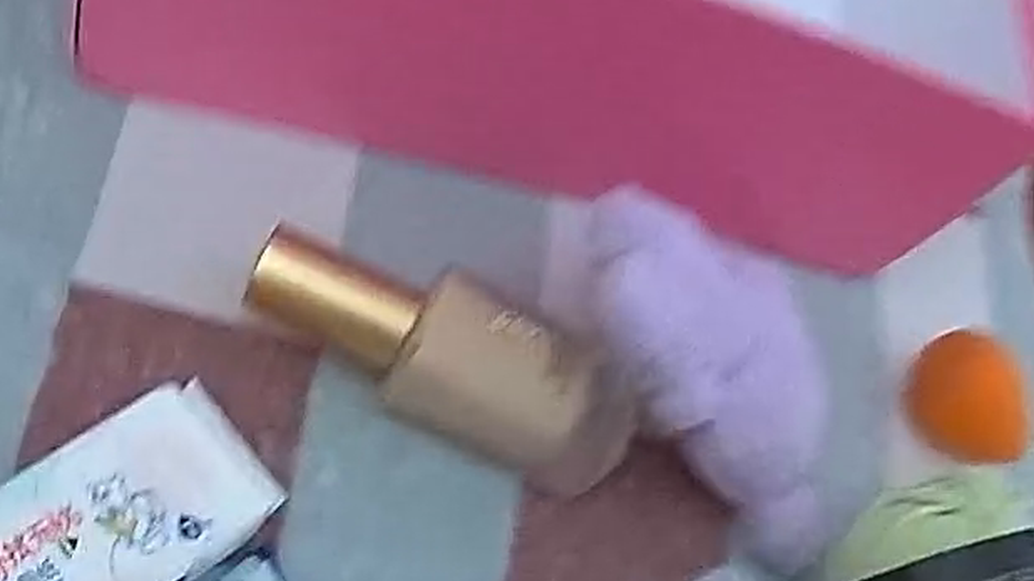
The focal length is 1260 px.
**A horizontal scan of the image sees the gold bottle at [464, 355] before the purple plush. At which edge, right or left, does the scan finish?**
right

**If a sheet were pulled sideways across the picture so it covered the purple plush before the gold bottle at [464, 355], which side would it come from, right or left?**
right

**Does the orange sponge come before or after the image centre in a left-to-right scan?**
after

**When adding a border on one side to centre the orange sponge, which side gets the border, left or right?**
right

